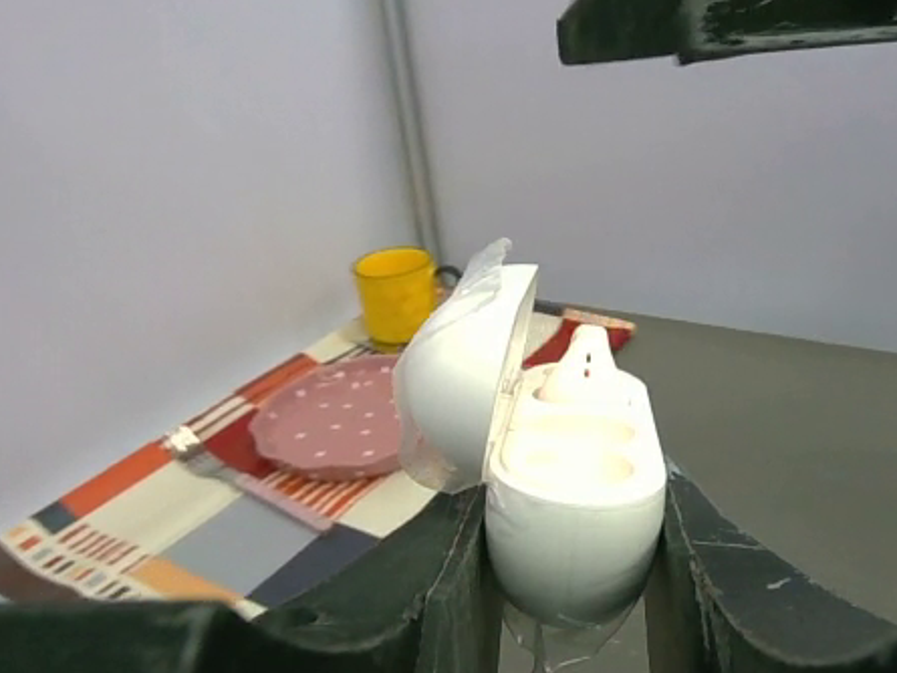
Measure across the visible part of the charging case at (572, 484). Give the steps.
Actual span ≈ 4.9 cm
Endpoints: (438, 313), (646, 579)
Span in pixels = √((646 − 438)² + (579 − 313)²) = 338 px
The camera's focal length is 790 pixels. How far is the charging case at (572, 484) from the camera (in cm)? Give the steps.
Depth = focal length × actual span ÷ span in pixels = 790 × 4.9 ÷ 338 = 11.5 cm
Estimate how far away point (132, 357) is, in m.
0.74
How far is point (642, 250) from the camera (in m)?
0.95
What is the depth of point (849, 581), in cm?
53.0
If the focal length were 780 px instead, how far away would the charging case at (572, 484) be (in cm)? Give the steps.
Depth = focal length × actual span ÷ span in pixels = 780 × 4.9 ÷ 338 = 11.3 cm
